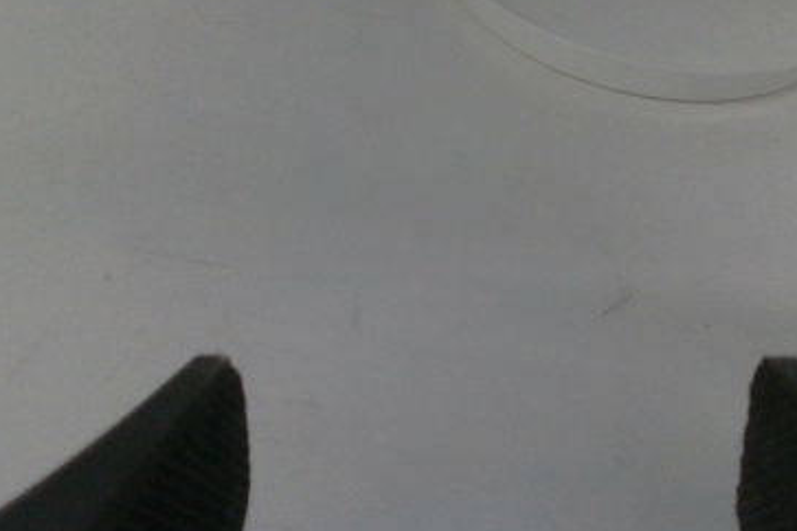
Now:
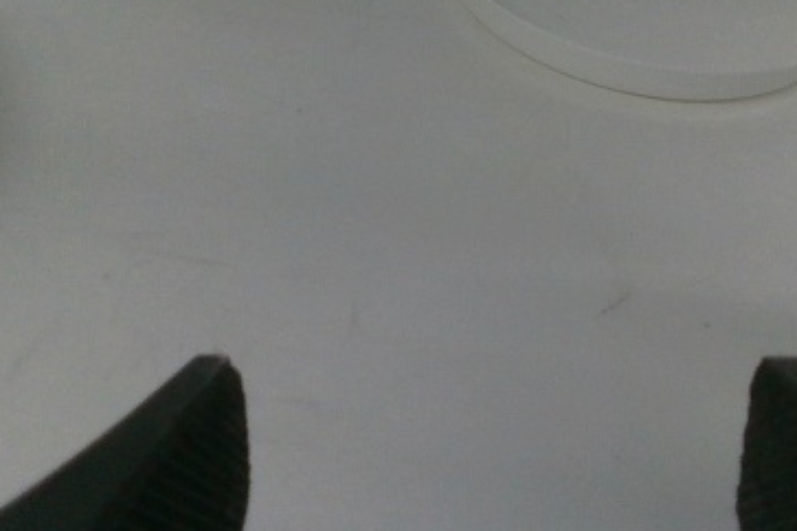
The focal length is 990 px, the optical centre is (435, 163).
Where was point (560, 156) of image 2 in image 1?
[561, 156]
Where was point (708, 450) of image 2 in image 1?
[709, 450]
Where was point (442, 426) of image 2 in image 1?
[443, 427]
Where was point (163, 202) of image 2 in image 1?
[163, 203]
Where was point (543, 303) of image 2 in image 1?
[544, 303]
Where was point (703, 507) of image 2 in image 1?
[705, 508]
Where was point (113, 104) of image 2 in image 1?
[112, 104]
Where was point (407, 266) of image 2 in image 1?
[407, 266]
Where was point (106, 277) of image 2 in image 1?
[106, 277]
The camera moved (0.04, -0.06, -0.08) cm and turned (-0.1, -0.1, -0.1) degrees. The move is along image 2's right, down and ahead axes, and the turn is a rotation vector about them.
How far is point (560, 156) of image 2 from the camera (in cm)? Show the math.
In image 1: (561, 156)
Lens distortion: small
Without the rotation = (561, 156) rotated by (0.1, 0.1, 0.1) degrees = (563, 154)
Parallax in x = 563 - 560 = 3 px, too small to triangulate
Depth by eye ~ 33.9 cm
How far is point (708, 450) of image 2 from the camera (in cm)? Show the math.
In image 1: (709, 450)
Lens distortion: small
Without the rotation = (709, 450) rotated by (0.1, 0.1, 0.1) degrees = (710, 449)
Parallax in x = 710 - 708 = 2 px, too small to triangulate
Depth by eye ~ 25.2 cm
